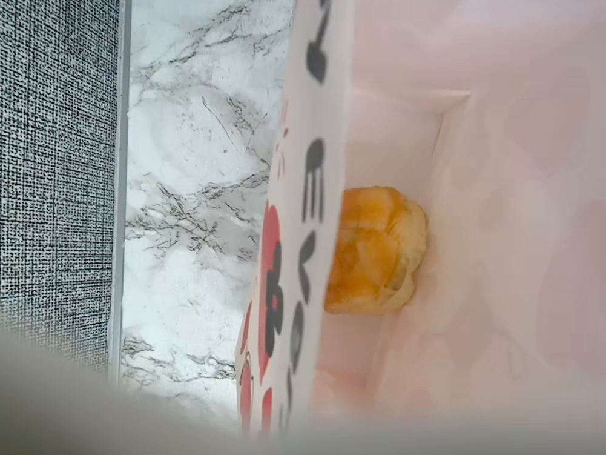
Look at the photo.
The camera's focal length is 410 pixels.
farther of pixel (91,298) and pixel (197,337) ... pixel (91,298)
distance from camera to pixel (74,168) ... 412 millimetres
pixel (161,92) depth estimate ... 377 millimetres
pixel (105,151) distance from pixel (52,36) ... 110 millimetres
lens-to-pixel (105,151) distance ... 451 millimetres
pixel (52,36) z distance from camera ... 390 millimetres
